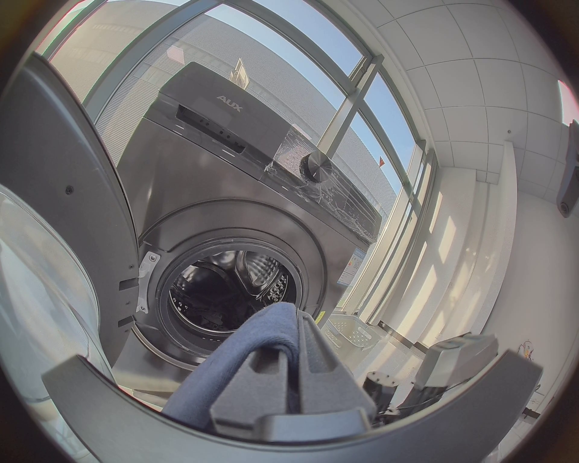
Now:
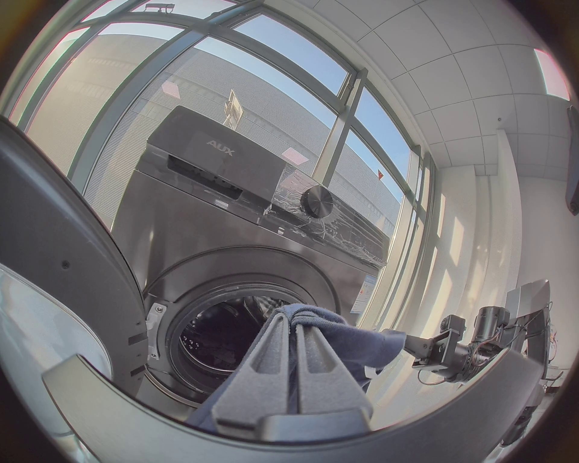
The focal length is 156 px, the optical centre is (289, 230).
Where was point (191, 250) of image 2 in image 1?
[190, 199]
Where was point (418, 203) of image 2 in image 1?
[415, 196]
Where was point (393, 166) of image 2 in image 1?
[396, 156]
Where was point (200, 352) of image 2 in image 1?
[188, 312]
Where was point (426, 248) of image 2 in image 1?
[416, 241]
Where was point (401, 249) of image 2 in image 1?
[392, 238]
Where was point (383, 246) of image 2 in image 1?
[375, 223]
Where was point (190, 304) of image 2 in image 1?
[183, 254]
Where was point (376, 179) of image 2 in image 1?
[376, 166]
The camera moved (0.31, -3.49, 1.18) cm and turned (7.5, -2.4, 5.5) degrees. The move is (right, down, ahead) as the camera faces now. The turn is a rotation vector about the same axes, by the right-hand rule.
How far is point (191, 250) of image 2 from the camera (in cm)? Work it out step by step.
In image 1: (190, 199)
Lens distortion: too large to triangulate
Depth ≈ 20.5 cm
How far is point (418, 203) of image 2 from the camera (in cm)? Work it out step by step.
In image 1: (415, 196)
Lens distortion: too large to triangulate
Depth ≈ 184.9 cm
